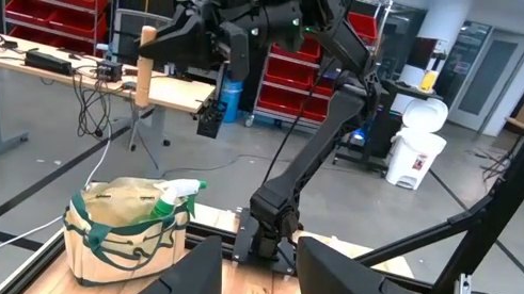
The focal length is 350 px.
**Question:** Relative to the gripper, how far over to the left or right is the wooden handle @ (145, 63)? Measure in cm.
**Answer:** left: 11.0 cm

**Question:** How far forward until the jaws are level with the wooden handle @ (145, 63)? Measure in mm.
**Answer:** 334 mm

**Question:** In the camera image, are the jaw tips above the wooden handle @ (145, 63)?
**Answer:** no

